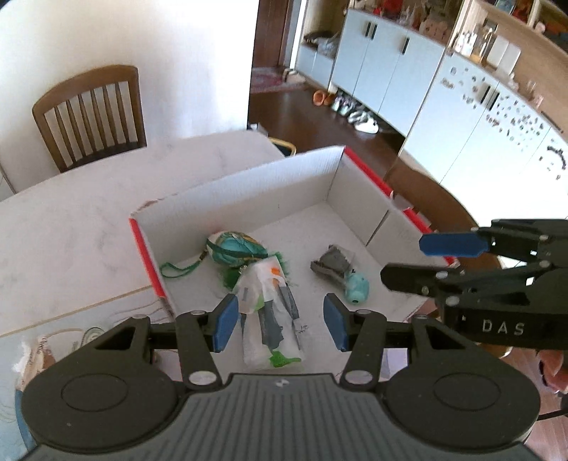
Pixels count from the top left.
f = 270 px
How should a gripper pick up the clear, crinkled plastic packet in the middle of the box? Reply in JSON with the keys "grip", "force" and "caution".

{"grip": "pinch a raised fold of the plastic from above", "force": "light", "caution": "the thin plastic may slip or tear, so lift it slowly and clear the box walls"}

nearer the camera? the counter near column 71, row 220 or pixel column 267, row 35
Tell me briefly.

The counter near column 71, row 220, I think.

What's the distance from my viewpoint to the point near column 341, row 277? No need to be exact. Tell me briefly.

Somewhere near 31 cm.

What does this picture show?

A black robotic gripper is held over an open white box with red edges that holds a few small items, on a pale table in a room with white cabinets and a wooden chair.

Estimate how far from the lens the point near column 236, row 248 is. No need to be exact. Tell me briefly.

Its depth is about 28 cm.

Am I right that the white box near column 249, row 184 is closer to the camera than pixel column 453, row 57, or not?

yes

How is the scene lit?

Brightly, with soft, even light.

